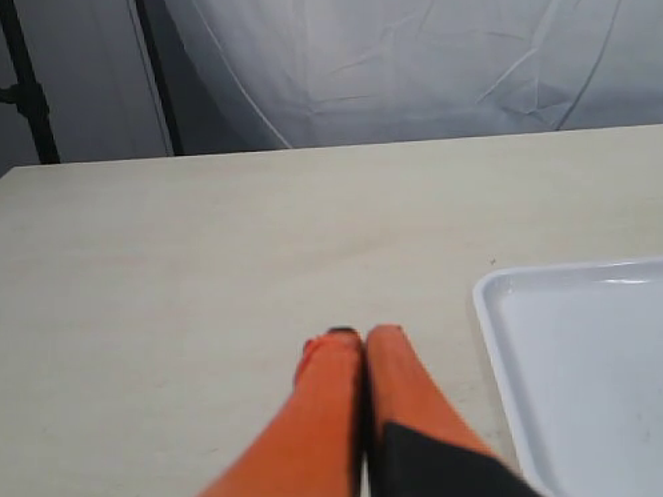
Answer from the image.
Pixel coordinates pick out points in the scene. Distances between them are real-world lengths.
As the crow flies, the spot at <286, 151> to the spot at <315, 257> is 23.7 cm.
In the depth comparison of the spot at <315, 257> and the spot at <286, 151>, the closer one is the spot at <315, 257>.
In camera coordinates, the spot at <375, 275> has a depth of 50.0 cm.
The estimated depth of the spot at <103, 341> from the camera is 46.2 cm.
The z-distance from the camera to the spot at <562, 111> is 76.3 cm.
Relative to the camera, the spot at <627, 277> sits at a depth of 45.9 cm.
